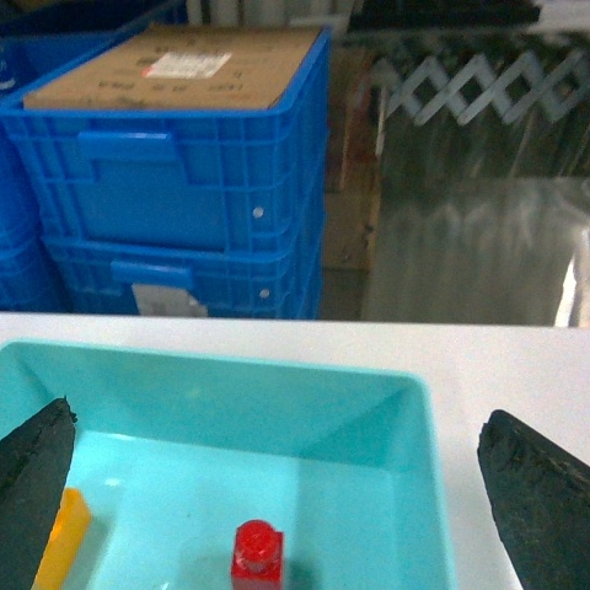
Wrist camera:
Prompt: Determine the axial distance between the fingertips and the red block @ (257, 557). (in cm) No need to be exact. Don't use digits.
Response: nine centimetres

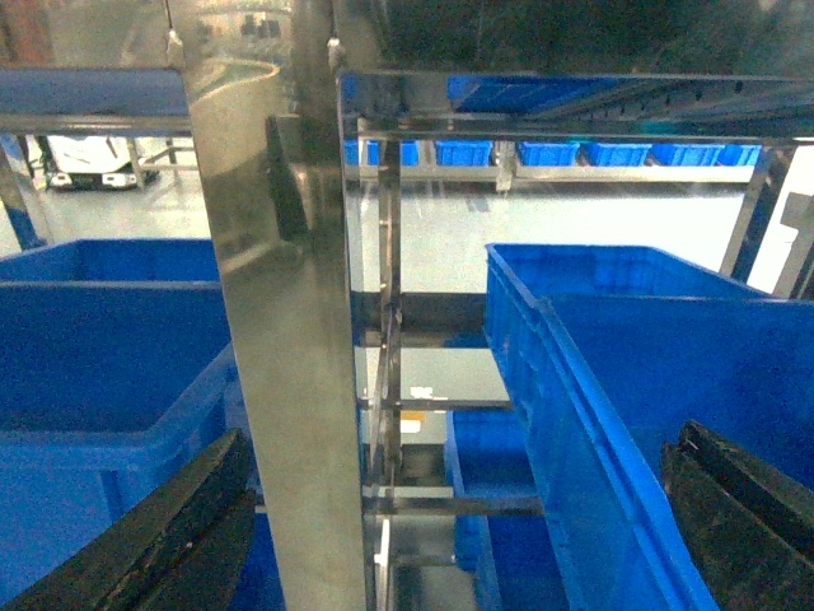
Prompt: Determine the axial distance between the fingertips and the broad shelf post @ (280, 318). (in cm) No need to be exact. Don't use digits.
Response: five centimetres

